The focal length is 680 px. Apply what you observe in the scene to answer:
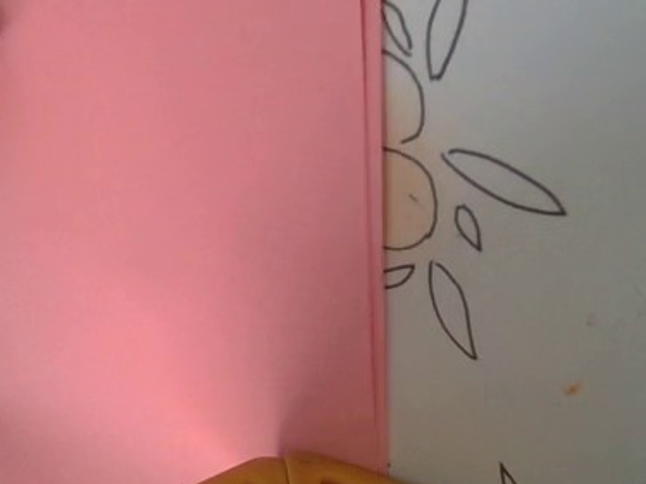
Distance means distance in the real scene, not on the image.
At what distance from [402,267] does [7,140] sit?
0.208ft

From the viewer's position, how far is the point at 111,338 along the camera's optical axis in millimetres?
101

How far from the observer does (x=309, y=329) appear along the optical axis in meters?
0.077

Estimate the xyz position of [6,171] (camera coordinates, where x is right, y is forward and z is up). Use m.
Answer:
(-0.048, 0.100, 0.011)

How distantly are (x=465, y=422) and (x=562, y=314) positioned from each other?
1.8cm

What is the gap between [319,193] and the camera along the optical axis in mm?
69

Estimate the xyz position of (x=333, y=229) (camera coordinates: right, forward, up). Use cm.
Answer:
(0.1, 7.0, 0.1)

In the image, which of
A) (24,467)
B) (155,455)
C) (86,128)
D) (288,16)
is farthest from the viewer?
(24,467)

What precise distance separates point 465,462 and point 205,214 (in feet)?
0.131

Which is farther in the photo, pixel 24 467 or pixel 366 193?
pixel 24 467

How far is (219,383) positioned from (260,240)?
25 millimetres

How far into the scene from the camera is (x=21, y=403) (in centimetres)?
12.7

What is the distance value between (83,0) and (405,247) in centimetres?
4.6

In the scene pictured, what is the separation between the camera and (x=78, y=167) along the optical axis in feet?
0.294

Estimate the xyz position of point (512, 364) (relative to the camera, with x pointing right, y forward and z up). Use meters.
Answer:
(0.018, 0.065, -0.012)

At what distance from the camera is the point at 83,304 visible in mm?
102

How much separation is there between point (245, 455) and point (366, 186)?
0.047m

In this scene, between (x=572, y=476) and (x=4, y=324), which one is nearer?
(x=572, y=476)

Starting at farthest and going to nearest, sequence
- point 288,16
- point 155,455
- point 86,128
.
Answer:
1. point 155,455
2. point 86,128
3. point 288,16

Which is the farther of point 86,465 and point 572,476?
point 86,465

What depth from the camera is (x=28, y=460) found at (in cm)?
13.6

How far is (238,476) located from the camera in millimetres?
83

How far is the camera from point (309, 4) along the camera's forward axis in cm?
6.0
